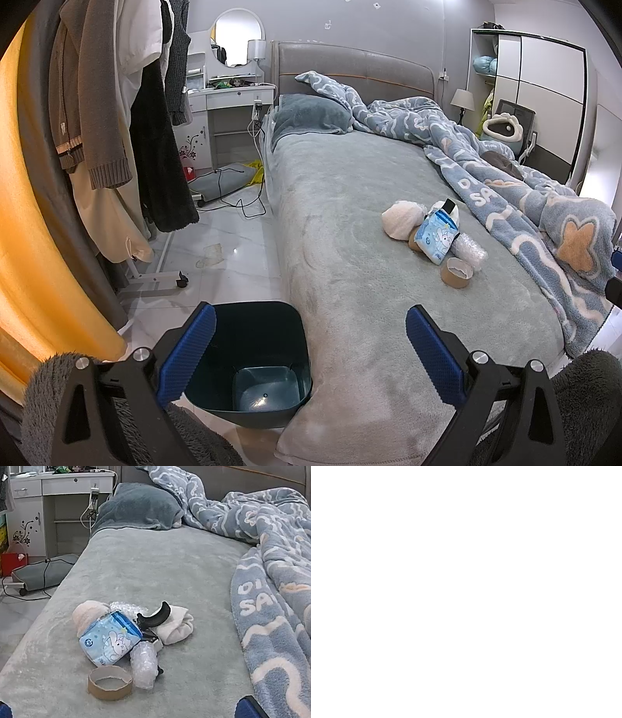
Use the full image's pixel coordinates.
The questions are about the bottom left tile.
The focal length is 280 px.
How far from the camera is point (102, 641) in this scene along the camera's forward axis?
1.195ft

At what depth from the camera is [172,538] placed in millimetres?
1046

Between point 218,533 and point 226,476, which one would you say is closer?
point 218,533

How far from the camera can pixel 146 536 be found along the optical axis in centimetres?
104.1

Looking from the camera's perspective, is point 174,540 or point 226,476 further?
point 226,476

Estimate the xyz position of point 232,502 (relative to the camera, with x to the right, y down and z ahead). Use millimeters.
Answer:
(510, -591, 1701)

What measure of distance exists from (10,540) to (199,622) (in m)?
1.75

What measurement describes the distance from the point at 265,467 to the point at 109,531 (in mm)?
1430

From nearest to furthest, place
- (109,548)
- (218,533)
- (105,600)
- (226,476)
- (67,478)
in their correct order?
1. (105,600)
2. (109,548)
3. (218,533)
4. (67,478)
5. (226,476)

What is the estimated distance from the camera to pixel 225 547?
1.00 metres

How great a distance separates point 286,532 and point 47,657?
80.0cm

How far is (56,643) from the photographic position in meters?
0.40

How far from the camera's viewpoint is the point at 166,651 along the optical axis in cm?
40.7

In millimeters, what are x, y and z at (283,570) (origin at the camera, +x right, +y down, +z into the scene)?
(275, -50, 548)

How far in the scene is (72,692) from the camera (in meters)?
0.31

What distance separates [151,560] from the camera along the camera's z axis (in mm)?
783

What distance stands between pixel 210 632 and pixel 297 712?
0.746 ft
